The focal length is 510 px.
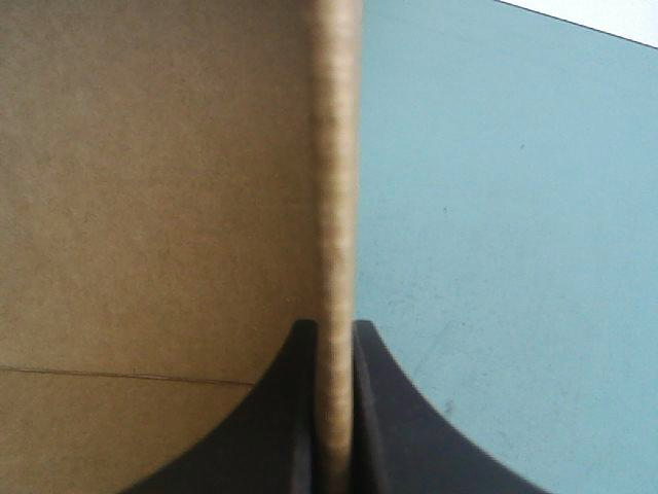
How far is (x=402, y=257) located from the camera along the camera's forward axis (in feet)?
1.269

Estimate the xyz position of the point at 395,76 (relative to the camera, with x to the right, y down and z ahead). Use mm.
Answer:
(58, -127, 441)

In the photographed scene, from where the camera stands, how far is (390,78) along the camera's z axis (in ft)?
1.443

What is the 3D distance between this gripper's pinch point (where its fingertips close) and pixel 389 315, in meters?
0.255

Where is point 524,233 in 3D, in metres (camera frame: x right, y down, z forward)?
(0.153, 0.008, 0.397)

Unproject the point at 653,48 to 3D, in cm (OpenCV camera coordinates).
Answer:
(29.4, -15.7, 46.2)

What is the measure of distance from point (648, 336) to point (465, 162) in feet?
0.607

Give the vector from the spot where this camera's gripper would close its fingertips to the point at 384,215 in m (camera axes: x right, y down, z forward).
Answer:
(0.043, -0.038, 0.275)

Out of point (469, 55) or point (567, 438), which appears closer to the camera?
point (567, 438)

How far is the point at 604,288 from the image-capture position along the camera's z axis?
0.386 metres

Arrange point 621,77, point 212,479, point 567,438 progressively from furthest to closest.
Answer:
point 621,77
point 567,438
point 212,479

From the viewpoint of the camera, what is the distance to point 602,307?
15.00 inches

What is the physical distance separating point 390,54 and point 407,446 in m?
0.421

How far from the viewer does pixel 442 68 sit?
0.446m

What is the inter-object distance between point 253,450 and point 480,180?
1.224ft

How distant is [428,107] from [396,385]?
373 millimetres

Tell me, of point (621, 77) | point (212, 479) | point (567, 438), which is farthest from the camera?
point (621, 77)

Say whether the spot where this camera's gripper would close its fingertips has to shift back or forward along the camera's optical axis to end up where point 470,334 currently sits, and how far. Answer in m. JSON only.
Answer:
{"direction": "forward", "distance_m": 0.247}

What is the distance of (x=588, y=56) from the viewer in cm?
45.6

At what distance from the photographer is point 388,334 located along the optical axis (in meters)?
0.367

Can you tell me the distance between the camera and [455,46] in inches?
17.87

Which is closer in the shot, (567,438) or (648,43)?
(567,438)

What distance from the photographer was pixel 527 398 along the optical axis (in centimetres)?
35.7

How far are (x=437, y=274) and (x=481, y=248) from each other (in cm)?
4.1

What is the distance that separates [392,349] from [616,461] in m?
0.167

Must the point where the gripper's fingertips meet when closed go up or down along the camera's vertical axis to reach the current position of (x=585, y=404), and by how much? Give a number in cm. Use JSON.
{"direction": "down", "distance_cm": 9.5}
